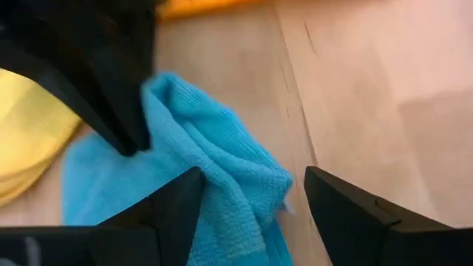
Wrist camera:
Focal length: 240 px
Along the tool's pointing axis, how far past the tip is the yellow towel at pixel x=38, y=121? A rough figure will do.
62 millimeters
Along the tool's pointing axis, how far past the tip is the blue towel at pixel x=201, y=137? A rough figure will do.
24 millimeters
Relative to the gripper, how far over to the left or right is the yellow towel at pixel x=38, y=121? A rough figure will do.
148 millimeters left
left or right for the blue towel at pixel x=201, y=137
Left
